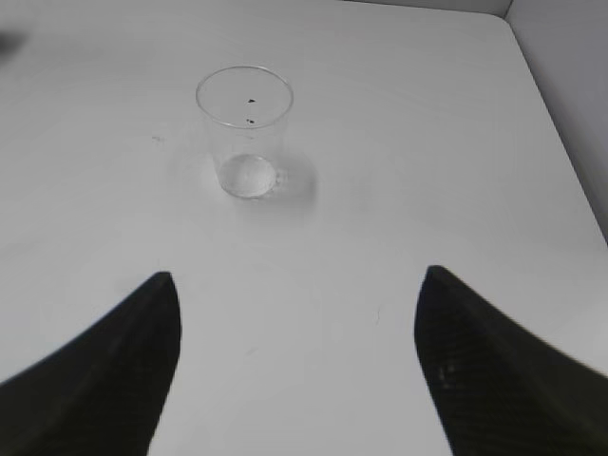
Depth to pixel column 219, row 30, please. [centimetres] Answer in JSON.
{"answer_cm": 56.2}
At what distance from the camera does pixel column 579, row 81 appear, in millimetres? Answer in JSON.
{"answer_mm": 485}
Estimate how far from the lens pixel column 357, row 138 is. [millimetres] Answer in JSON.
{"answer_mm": 461}
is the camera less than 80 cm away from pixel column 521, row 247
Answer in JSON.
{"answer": true}
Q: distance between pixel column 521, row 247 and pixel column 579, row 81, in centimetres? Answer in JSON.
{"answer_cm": 21.5}
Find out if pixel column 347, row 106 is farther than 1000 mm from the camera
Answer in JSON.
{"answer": false}
